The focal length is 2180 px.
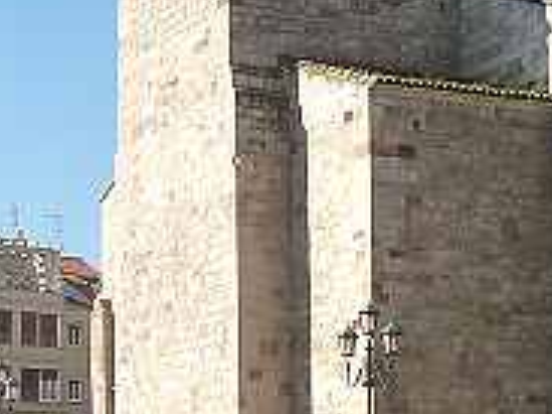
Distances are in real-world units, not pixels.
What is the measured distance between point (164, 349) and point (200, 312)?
2.03 m

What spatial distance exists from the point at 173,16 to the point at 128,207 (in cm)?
451

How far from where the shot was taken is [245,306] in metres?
42.3

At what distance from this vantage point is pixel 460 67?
46.4 m

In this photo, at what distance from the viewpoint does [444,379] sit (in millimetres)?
40642

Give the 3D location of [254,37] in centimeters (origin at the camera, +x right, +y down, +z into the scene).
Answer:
(-42, -338, 4372)

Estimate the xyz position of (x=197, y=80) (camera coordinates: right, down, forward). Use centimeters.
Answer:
(-161, -261, 4491)

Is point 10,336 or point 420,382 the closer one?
point 420,382

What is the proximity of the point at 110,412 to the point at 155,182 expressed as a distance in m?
5.90

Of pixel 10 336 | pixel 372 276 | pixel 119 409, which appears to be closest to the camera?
pixel 372 276

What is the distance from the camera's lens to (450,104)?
4137 cm

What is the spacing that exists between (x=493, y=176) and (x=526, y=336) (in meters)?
3.08

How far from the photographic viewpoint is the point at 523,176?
42222 mm

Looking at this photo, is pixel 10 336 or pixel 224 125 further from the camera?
pixel 10 336

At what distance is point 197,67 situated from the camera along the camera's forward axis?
44934 millimetres

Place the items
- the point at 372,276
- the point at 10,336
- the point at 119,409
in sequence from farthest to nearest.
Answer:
the point at 10,336 → the point at 119,409 → the point at 372,276

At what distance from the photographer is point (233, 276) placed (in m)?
42.5

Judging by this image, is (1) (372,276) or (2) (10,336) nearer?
(1) (372,276)

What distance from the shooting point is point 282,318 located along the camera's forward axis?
1682 inches

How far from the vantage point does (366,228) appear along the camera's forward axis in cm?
4022

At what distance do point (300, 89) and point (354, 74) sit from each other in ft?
6.50

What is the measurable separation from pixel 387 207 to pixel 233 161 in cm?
387

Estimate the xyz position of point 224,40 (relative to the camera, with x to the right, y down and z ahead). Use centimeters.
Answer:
(-103, -332, 4362)
